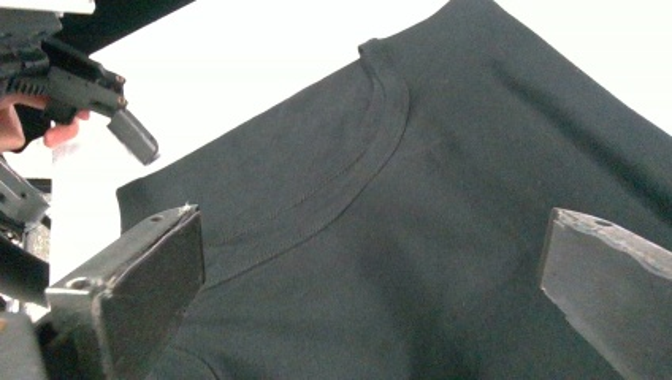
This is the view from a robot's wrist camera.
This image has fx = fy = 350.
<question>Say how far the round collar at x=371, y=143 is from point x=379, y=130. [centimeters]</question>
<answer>About 1.1 cm.</answer>
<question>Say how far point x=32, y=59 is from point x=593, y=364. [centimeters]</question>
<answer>About 35.4 cm.</answer>
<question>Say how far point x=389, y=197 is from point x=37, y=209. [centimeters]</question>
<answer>About 20.5 cm.</answer>
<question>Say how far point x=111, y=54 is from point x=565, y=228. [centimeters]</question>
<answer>About 43.8 cm.</answer>
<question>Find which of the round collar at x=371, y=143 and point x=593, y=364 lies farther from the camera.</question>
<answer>The round collar at x=371, y=143.</answer>
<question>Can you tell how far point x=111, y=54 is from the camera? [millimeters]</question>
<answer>About 366 mm.</answer>
